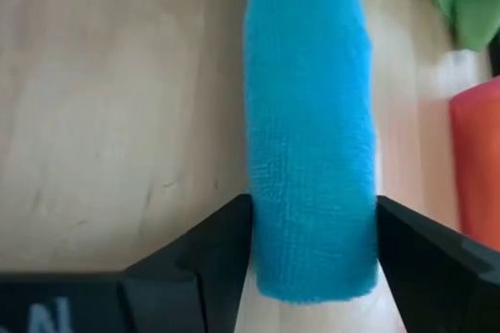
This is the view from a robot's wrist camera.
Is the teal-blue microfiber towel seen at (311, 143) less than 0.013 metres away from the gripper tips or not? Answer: No.
